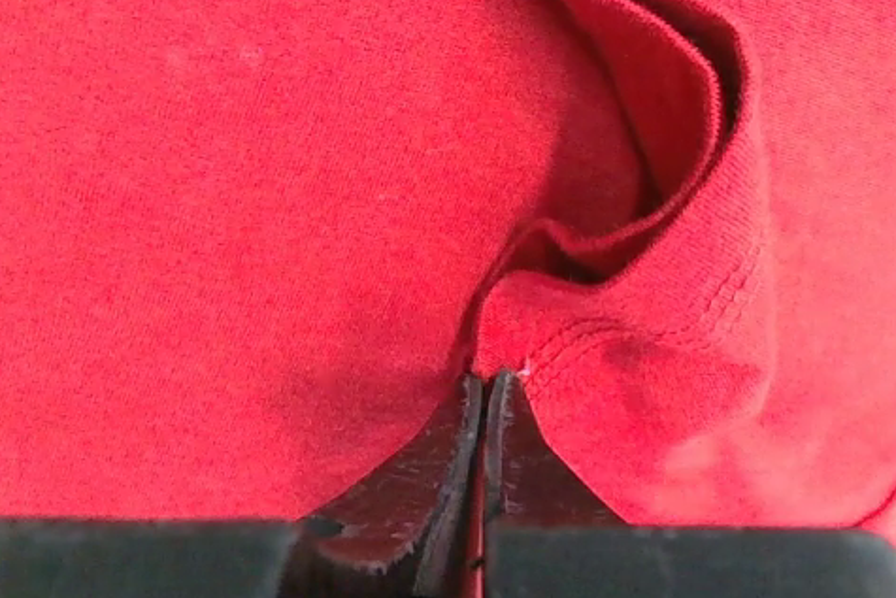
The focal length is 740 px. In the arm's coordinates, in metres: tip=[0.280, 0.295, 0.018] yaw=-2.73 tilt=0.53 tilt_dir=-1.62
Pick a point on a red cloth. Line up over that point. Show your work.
Red cloth: at (715, 138)
Where the gripper would land: (485, 384)
Error right in the image ~ 0.028 m
Error up in the image ~ 0.054 m
Image right, in the arm's axes = (cos(yaw), sin(yaw)) = (cos(-2.73), sin(-2.73)) = (-0.916, -0.400)
Image up, in the arm's axes = (-sin(yaw), cos(yaw)) = (0.400, -0.916)
Move = error right * image right + error up * image up = 0.028 * (-0.916, -0.400) + 0.054 * (0.400, -0.916) = (-0.004, -0.061) m
Target = tip + move = (0.280, 0.295) + (-0.004, -0.061) = (0.276, 0.234) m
Distance to move = sqrt((-0.004)**2 + (-0.061)**2) = 0.061 m
Lined up already (within 0.02 m)? 0.061 >= 0.02, so no
